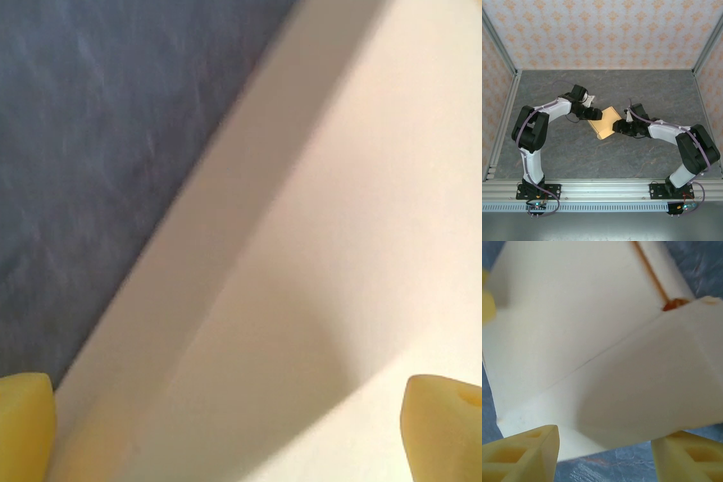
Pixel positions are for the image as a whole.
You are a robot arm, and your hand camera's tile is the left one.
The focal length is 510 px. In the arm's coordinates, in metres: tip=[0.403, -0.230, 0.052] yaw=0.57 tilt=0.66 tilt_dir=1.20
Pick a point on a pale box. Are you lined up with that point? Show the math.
Pale box: pixel (367, 221)
Spot straight below the gripper: (227, 396)
Error right in the picture ≈ 0.029 m
Error up in the picture ≈ 0.032 m
Picture right, in the arm's axes = (cos(yaw), sin(yaw)) = (cos(0.57), sin(0.57)) = (0.842, 0.540)
Picture up, in the arm's axes = (-sin(yaw), cos(yaw)) = (-0.540, 0.842)
Move = error right × picture right + error up × picture up = 0.029 × (0.842, 0.540) + 0.032 × (-0.540, 0.842) = (0.007, 0.043) m
Target = tip + move = (0.403, -0.230) + (0.007, 0.043) = (0.410, -0.187) m
Distance to move = √(0.007² + 0.043²) = 0.044 m
Lined up (within 0.02 m)? 0.044 ≥ 0.02, so no
